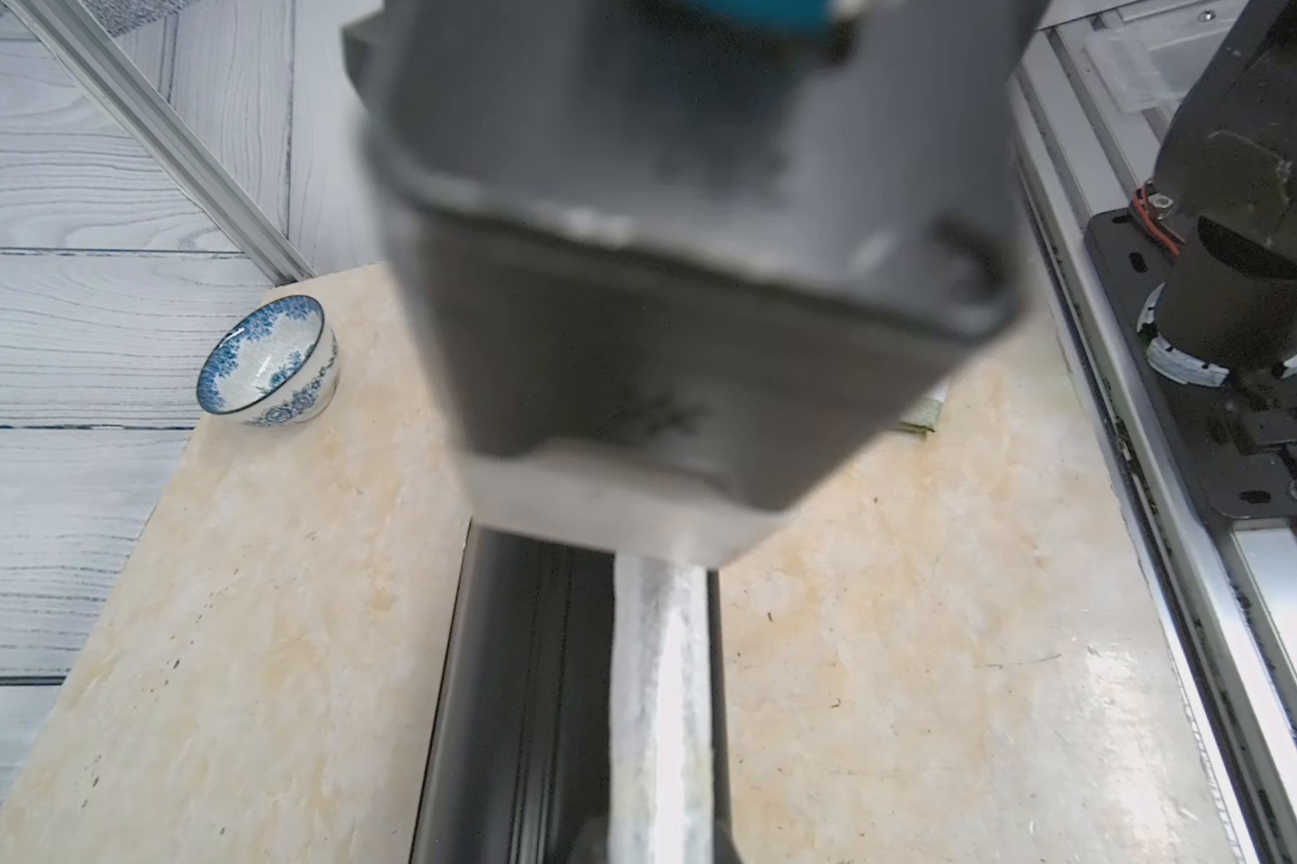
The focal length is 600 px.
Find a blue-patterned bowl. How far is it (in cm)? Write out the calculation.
Position in the image: (253, 357)
Edge pixels: (198, 403), (335, 337)
Size in the image = sqrt((335 - 198)^2 + (403 - 337)^2) = 152 px
True size: about 11.9 cm
Depth = focal length * true size / size in the image = 600 * 11.9 / 152 = 47.0 cm
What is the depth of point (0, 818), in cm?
39.1
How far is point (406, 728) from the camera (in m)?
0.339
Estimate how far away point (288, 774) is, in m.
0.346
